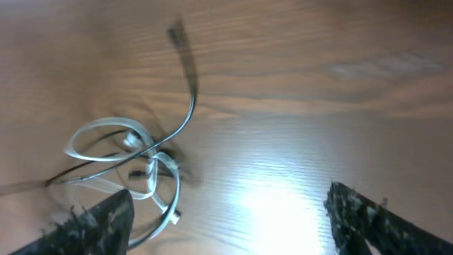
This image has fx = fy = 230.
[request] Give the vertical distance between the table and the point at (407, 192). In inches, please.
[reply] 0.0 inches
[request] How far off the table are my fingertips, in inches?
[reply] 6.9 inches
